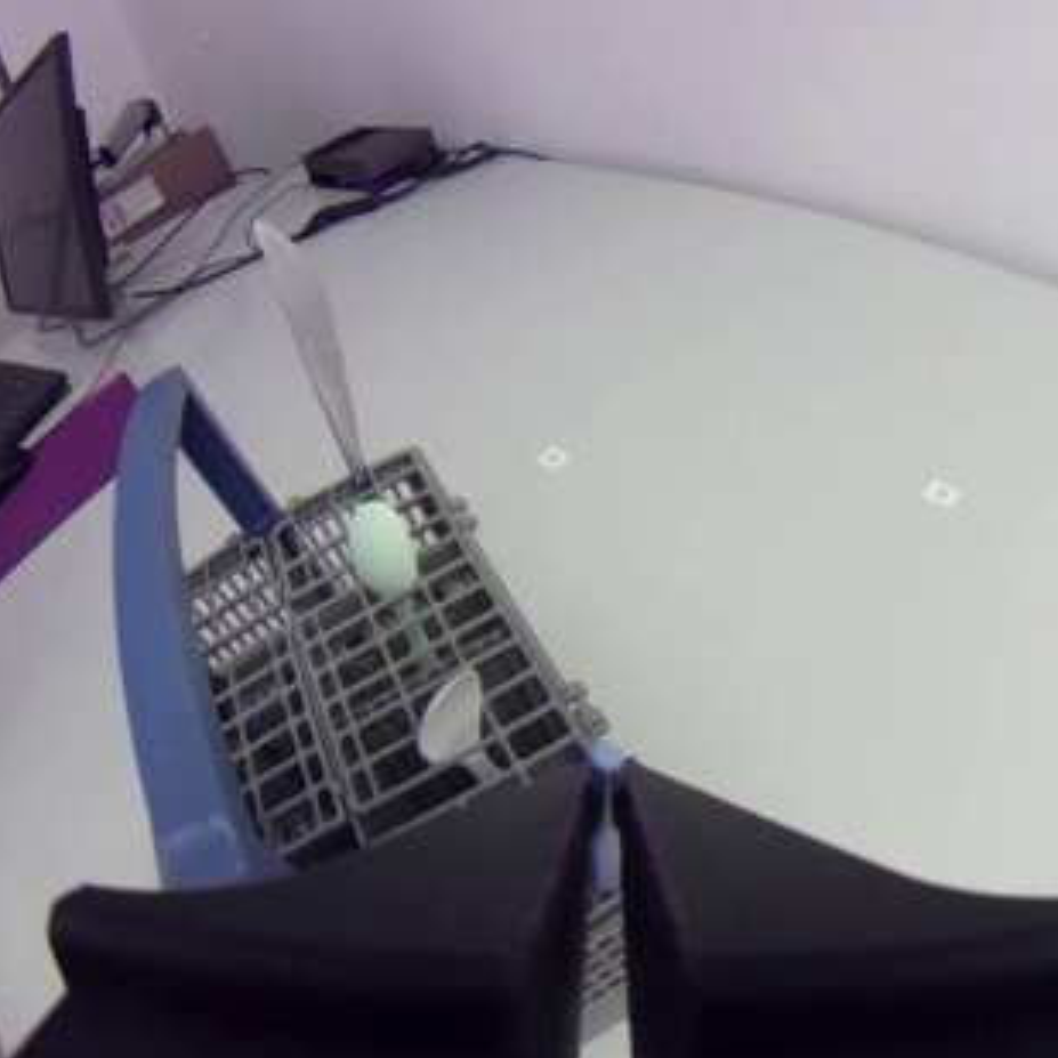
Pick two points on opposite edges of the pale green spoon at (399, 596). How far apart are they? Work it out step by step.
True size ≈ 5.6 cm
Edge pixels: (362, 503), (423, 656)
Size in pixels = √((423 - 362)² + (656 - 503)²) = 165 px
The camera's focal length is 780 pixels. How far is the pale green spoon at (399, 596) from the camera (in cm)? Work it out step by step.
Distance from the camera = focal length · true size / size in pixels = 780 · 5.6 / 165 = 26.5 cm
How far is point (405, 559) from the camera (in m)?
0.261
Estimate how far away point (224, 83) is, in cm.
147.9
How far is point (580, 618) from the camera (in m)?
0.398
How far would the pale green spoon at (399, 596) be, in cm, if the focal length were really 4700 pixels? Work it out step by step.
Distance from the camera = focal length · true size / size in pixels = 4700 · 5.6 / 165 = 159.5 cm
